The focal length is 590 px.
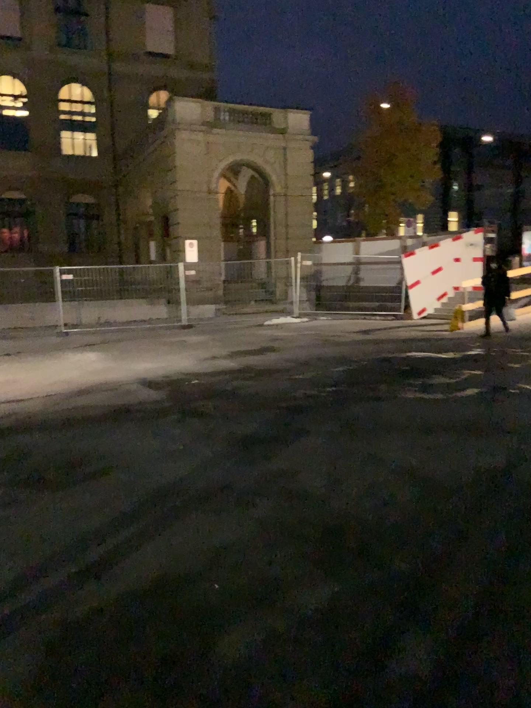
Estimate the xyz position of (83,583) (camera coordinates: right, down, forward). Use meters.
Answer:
(-0.90, 1.17, 2.91)

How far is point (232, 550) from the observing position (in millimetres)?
3195

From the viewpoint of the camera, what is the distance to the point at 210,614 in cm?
260

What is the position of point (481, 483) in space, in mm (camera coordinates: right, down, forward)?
(1447, 919, 3922)

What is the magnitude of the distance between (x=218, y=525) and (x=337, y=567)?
2.79 feet

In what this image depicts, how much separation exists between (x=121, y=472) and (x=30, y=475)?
0.69m

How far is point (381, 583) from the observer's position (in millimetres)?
2775

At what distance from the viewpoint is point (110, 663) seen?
2303 mm

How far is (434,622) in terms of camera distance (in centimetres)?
246

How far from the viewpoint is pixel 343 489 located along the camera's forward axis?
397 cm

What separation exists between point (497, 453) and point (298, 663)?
9.17 feet

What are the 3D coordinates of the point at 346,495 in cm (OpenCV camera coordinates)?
(54, 98, 388)

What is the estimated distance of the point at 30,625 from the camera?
2.58m

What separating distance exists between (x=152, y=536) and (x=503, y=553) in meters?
1.91

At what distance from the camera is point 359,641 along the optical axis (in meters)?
2.34

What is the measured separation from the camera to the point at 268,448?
494 cm
